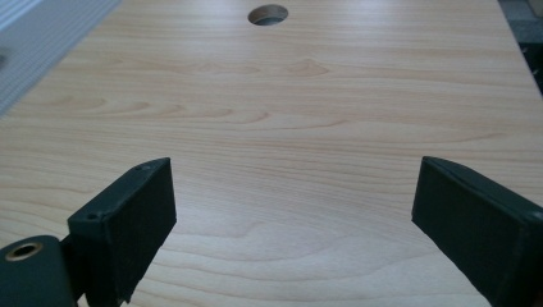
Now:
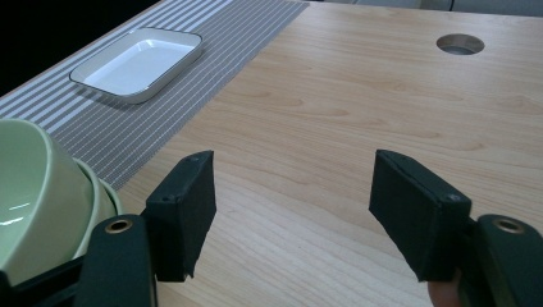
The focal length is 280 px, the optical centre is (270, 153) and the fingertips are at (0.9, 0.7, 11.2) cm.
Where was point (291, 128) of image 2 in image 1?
[87, 133]
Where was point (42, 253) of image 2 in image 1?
out of view
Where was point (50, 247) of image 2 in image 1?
out of view
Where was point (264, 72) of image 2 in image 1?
[70, 73]
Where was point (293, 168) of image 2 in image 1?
[81, 177]
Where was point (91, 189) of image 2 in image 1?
out of view
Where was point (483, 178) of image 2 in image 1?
[261, 147]
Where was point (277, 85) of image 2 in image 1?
[82, 86]
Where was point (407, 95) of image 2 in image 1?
[211, 74]
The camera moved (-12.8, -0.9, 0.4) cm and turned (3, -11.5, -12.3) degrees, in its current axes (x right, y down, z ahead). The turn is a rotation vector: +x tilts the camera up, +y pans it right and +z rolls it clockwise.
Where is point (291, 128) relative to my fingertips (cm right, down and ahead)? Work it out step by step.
Match in image 1: (87, 133)
Lens distortion: small
Without the rotation = (87, 133) rotated by (-3, 11.5, 12.3) degrees = (165, 120)
Parallax in x = 165 - 291 = -126 px
Pixels from centre = 165 - 270 = -105 px
Depth = (focal length * move right - pixels from centre * move ahead) / parallax = (280 * (-12.8) - (-105) * 0.4) / (-126) = (-3584 - (-42)) / (-126) = -3542 / (-126) = 28.1 cm
Right of the camera = (x - centre x) * depth / focal length = (291 - 270) * 28.1 / 280 = 2.1 cm
Down from the camera = (y - centre y) * depth / focal length = (128 - 153) * 28.1 / 280 = -2.5 cm
Offset = (right, down, depth) - fingertips = (2.1, -2.5, 28.1) - (0.9, 0.7, 11.2) = (1.2, -3.2, 16.9) cm
If I closed now, would that point be between the fingertips? no
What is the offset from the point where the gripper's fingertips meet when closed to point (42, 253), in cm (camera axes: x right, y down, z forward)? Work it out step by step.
Match in image 1: out of view, so can't triangulate
Depth by eye ≈ 10.1 cm
Right of the camera = (x - centre x) * depth / focal length = (42 - 270) * 10.1 / 280 = -8.2 cm
Down from the camera = (y - centre y) * depth / focal length = (253 - 153) * 10.1 / 280 = 3.6 cm
Offset = (right, down, depth) - fingertips = (-8.2, 3.6, 10.1) - (0.9, 0.7, 11.2) = (-9.1, 2.9, -1.1) cm
If I closed now, would that point be between the fingertips? no
